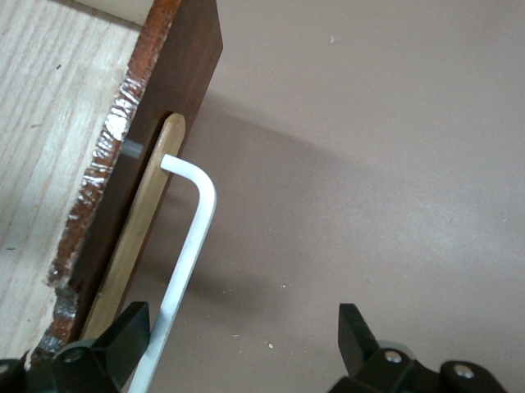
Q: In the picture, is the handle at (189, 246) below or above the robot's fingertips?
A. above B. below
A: A
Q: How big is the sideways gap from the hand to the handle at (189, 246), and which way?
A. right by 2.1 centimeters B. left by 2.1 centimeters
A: B
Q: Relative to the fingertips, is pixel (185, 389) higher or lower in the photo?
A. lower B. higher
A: A
